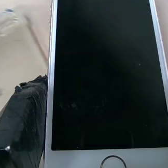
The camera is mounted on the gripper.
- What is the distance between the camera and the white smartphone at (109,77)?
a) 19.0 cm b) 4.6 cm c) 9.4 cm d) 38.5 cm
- c)
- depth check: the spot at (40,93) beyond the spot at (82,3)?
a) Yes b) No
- b)
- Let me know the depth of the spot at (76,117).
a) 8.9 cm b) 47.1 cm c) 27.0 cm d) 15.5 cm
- a)
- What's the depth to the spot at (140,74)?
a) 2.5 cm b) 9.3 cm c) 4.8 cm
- b)
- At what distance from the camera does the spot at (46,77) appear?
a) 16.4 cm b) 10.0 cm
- b)
